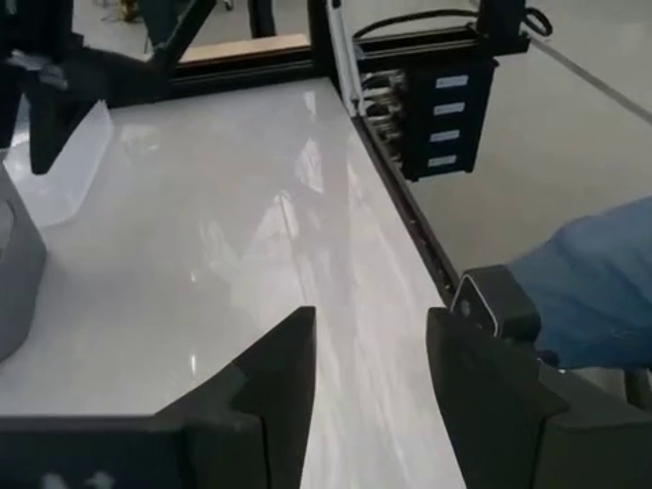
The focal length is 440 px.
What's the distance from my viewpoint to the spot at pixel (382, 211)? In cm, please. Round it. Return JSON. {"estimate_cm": 38}
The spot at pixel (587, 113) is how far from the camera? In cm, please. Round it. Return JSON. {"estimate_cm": 198}
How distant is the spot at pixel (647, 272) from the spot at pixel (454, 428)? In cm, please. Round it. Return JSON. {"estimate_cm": 54}
